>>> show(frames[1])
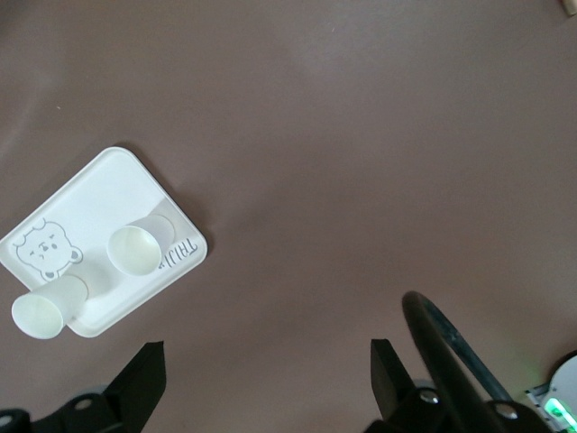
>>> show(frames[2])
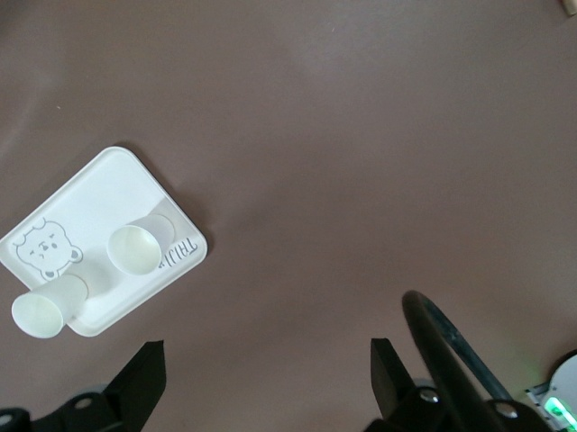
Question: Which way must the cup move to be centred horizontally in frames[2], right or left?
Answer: right

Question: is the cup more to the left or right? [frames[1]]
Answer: left

